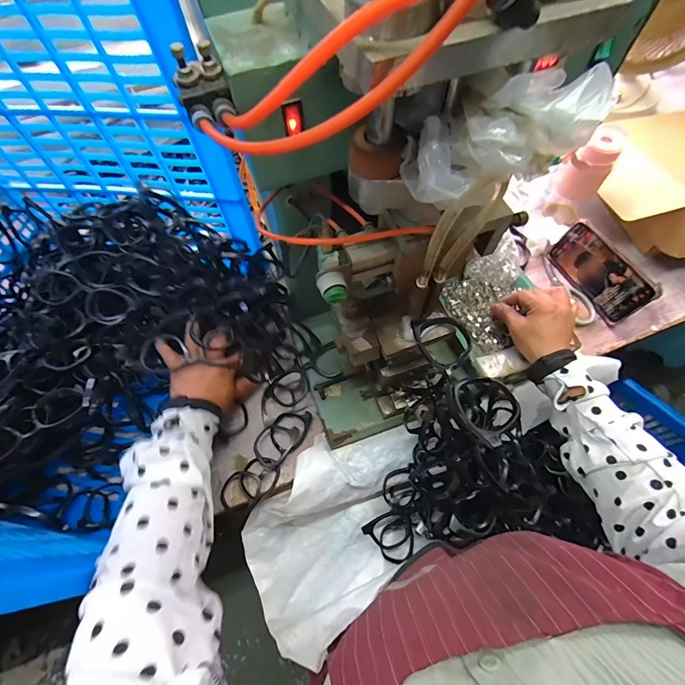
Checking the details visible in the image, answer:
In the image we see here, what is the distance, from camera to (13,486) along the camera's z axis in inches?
16.72

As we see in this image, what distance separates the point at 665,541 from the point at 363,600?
0.30 m

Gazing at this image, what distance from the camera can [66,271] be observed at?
1.504 feet

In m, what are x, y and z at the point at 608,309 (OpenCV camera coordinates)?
(0.431, -0.053, 0.582)

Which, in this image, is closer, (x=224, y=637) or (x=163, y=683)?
(x=163, y=683)

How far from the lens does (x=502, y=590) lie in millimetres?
251

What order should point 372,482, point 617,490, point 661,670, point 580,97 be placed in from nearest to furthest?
point 580,97 < point 661,670 < point 617,490 < point 372,482

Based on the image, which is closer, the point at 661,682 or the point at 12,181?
the point at 661,682

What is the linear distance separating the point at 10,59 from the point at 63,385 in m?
0.36

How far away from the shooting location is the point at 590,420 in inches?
15.29

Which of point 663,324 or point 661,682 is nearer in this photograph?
point 661,682

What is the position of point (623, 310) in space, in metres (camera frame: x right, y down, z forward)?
(0.437, -0.048, 0.558)

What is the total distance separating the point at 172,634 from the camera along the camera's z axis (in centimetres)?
22.2

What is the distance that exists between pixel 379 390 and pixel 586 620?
0.883 ft

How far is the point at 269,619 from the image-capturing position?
455 millimetres

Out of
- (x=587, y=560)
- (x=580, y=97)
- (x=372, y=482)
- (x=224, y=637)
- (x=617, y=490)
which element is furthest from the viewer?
(x=224, y=637)

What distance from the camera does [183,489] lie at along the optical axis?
1.059 ft

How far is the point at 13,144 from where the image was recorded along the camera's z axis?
46.1 cm

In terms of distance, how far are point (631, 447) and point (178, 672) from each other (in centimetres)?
42.9

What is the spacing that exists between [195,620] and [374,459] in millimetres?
277

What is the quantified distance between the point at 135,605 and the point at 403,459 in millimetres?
327

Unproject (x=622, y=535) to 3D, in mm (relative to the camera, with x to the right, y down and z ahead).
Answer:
(282, 195, 356)

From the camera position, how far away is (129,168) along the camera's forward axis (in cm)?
46.4
